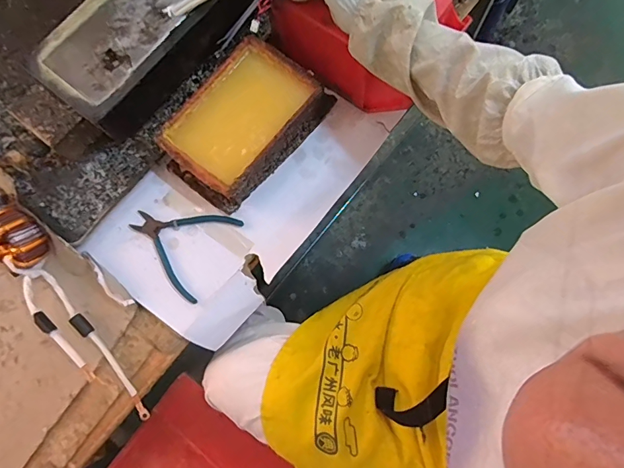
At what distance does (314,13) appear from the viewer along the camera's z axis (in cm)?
53.5

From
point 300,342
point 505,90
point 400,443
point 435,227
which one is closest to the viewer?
point 505,90

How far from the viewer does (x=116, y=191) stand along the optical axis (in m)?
0.611

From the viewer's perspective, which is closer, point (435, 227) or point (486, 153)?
point (486, 153)

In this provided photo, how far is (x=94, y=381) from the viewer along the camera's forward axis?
22.64 inches

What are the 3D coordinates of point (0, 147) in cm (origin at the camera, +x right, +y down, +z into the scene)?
(-45.0, -12.5, 63.5)

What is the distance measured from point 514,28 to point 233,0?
4.478ft

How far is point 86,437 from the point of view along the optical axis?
0.566 metres

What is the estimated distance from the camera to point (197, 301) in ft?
1.884

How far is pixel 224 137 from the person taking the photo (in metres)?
0.571

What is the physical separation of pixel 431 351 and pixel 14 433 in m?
0.552

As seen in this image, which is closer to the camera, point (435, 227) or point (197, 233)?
point (197, 233)

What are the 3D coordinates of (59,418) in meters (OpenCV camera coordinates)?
(-0.333, 0.243, 0.574)

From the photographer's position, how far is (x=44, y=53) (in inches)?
22.40

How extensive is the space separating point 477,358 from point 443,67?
0.300 m

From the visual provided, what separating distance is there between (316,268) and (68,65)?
0.922 m

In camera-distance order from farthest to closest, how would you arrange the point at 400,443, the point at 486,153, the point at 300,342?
the point at 300,342 → the point at 400,443 → the point at 486,153

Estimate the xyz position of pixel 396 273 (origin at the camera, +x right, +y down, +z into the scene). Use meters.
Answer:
(0.119, 0.056, 0.582)

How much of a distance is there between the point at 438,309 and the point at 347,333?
123 millimetres

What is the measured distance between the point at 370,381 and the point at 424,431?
3.30 inches

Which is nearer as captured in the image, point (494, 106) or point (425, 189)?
point (494, 106)

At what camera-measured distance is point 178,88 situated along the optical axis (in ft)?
2.095

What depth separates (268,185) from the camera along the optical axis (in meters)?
0.604
